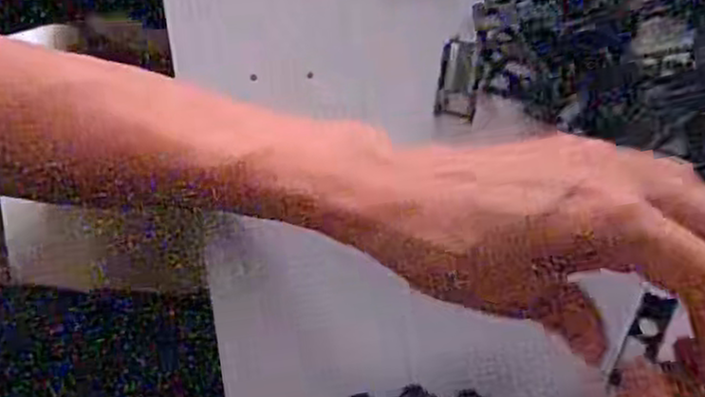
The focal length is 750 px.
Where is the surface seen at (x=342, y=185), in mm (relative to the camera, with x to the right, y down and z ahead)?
(-4, -5, 267)

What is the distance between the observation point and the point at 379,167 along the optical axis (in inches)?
10.66

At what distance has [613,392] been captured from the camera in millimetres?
302

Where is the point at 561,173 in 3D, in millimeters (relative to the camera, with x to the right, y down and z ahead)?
(69, -8, 254)

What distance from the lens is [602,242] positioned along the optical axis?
0.251 m

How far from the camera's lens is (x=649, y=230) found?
248 mm

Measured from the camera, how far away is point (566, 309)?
0.929 feet

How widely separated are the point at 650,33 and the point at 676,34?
0.039 ft

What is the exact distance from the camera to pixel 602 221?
24.7 centimetres

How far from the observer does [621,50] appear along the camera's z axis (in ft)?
1.220

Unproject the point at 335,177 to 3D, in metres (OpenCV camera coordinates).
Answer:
(-0.006, -0.008, 0.269)

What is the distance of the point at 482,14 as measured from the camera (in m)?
0.373

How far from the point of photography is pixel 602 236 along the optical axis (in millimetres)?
249
